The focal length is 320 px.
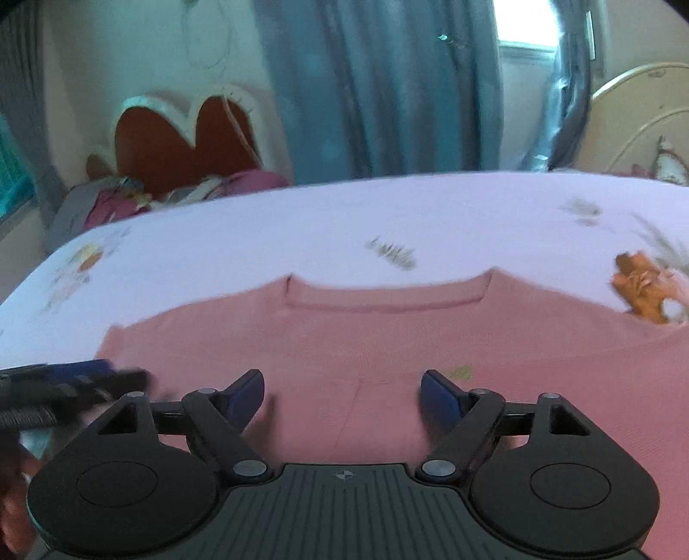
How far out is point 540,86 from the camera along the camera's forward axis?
84.4 cm

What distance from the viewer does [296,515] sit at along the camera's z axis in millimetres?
45

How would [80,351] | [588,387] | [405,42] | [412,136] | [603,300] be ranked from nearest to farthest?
[588,387]
[603,300]
[80,351]
[405,42]
[412,136]

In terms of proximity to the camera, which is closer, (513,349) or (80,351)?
(513,349)

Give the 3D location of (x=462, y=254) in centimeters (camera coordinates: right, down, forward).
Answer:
(10.2, -3.6, 26.3)

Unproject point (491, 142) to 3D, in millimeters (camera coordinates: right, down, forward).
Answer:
(518, -544, 952)

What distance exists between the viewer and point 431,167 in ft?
3.702

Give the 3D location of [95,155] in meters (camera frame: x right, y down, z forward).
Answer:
(-1.554, -0.888, 1.419)

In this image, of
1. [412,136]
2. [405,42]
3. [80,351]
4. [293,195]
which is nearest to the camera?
[80,351]

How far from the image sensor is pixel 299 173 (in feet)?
4.144

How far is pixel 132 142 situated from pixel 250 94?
781 mm

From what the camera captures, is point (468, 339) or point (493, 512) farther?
point (468, 339)

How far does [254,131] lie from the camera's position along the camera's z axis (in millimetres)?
1213

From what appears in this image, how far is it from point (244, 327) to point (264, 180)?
1.215 meters

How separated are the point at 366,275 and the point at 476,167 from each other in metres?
1.022

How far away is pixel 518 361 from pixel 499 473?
143mm

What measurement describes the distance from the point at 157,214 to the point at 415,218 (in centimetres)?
47.4

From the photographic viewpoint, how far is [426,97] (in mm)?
954

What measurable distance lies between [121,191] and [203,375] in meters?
1.605

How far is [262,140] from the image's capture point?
1.242m

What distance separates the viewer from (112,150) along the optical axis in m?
1.378

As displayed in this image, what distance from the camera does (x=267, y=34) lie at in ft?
2.900

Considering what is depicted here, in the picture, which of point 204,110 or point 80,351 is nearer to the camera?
point 80,351
